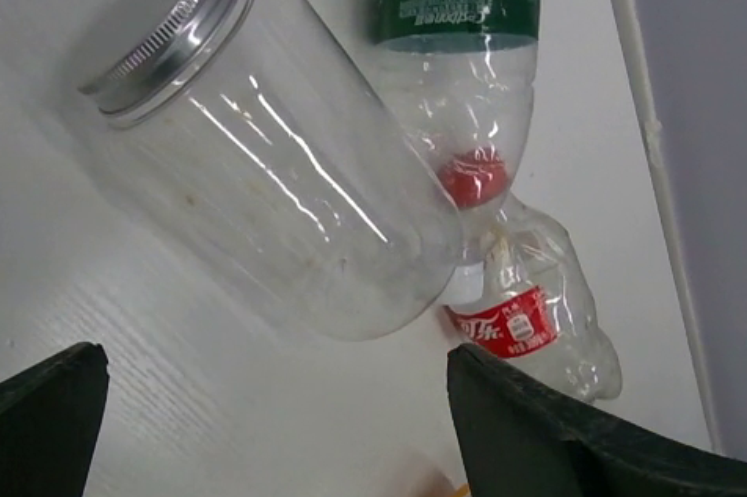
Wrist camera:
How far laterally do the gripper fingers have to travel to be aligned with the silver lid at (159, 29), in mm? Reply in plain English. 27 mm to the left or so.
How far ahead of the fingertips is the silver lid at (159, 29), measured along the gripper's pointing direction, in mm? Reply in plain English. 54 mm or so.
